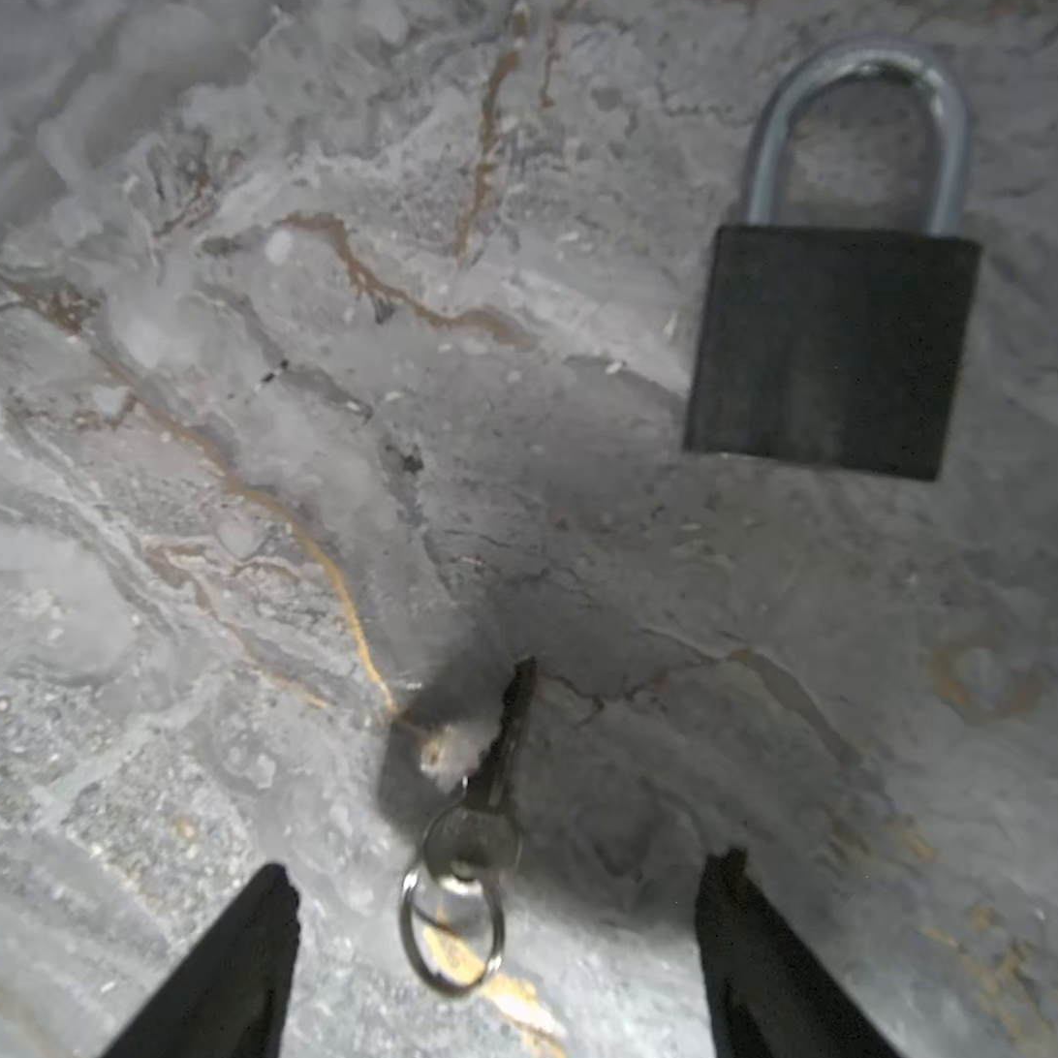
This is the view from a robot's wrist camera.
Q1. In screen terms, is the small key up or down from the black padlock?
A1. down

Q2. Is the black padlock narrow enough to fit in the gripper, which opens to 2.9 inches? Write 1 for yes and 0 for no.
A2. 1

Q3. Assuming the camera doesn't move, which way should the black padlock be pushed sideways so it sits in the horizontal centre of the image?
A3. left

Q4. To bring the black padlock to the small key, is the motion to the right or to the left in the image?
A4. left

